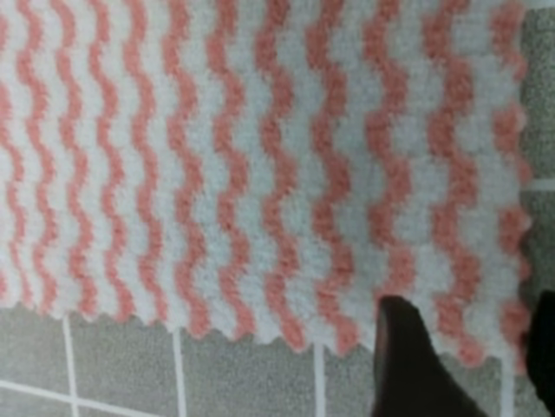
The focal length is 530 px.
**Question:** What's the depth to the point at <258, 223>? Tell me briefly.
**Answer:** Measured from the camera, the point at <258, 223> is 15.4 cm away.

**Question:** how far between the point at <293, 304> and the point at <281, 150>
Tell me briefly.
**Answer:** Between the point at <293, 304> and the point at <281, 150>, the distance is 4.4 cm.

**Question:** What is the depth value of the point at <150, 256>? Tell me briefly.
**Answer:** Seen from the camera, the point at <150, 256> lies at a depth of 17.3 cm.

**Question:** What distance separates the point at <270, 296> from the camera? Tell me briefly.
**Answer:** Looking through the camera, the point at <270, 296> is about 15.6 cm away.

